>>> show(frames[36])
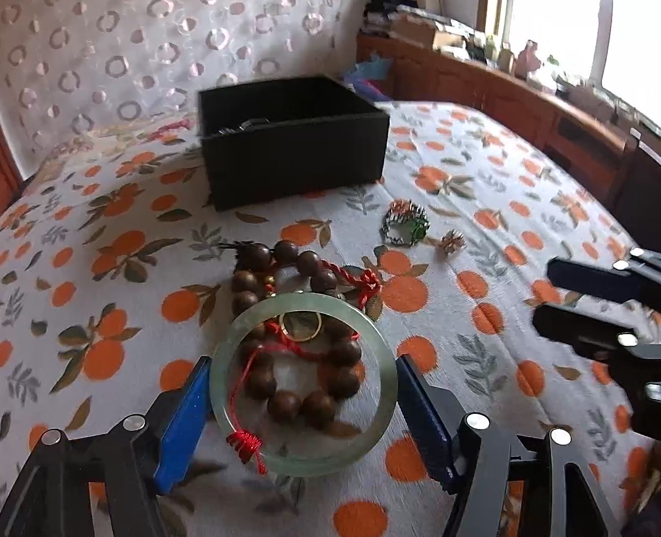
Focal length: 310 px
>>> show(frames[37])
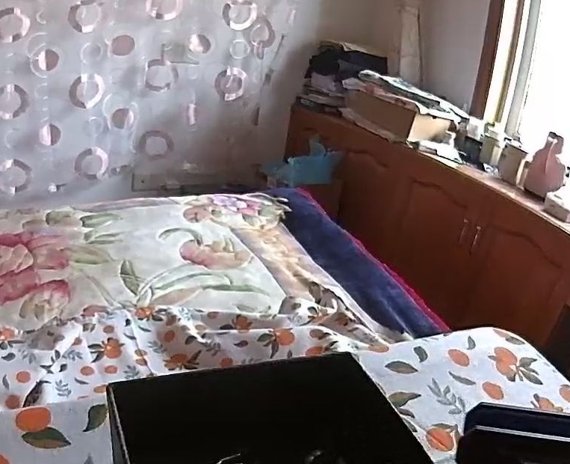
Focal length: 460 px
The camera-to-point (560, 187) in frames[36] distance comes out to 0.277 metres.
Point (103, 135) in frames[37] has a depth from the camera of 1.838 metres.
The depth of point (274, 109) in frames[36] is 0.270 metres.
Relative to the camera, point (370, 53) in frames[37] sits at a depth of 2.045 metres.
